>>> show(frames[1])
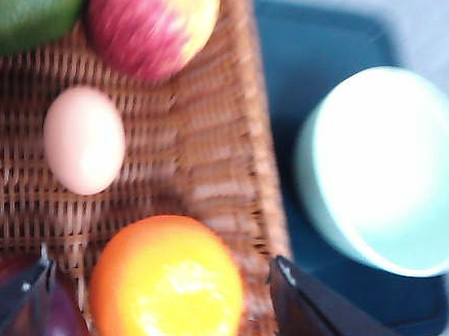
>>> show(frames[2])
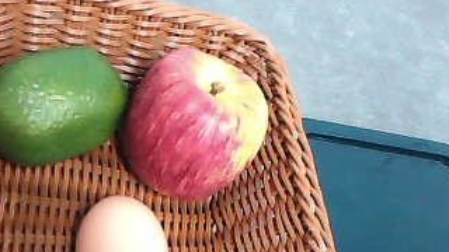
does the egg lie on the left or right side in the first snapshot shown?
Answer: left
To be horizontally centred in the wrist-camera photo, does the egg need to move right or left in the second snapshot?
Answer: right
